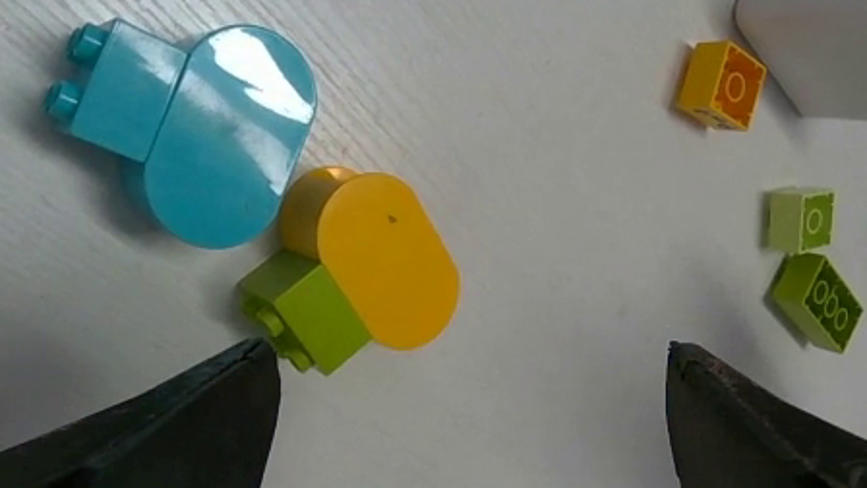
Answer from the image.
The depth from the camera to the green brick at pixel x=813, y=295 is 42 cm.
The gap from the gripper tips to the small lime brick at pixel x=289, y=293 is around 10 cm.
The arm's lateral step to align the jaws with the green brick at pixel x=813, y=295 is 18 cm right.
